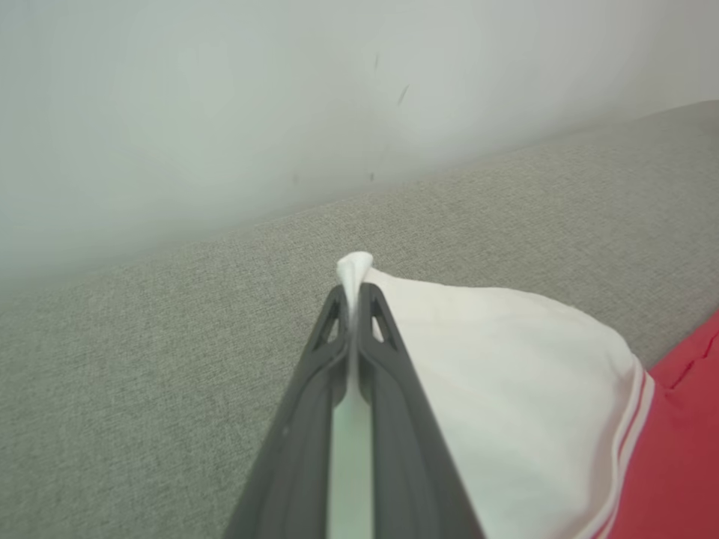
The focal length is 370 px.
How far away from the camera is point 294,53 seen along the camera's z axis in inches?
11.85

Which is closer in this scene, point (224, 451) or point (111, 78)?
point (224, 451)

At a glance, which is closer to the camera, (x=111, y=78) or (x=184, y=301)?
(x=184, y=301)

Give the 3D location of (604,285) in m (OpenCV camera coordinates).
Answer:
(0.152, 0.010, 0.226)

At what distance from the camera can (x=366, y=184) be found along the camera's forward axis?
42.7 centimetres

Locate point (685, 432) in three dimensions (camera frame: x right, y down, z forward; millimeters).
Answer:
(153, 76, 163)

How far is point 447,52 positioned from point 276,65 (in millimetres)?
175

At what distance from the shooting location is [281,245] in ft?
0.790

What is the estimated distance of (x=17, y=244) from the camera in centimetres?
28.8

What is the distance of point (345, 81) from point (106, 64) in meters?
0.189

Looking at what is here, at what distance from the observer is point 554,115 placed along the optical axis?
500 millimetres

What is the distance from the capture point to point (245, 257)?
0.230m

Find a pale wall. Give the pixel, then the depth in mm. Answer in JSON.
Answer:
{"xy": [168, 112], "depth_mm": 284}

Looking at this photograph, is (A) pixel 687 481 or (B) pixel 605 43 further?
(B) pixel 605 43

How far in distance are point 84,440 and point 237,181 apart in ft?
0.858

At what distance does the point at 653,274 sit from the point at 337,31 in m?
0.299

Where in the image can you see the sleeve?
(513,359)

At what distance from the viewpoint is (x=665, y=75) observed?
0.556 metres

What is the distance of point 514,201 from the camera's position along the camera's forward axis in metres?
0.292
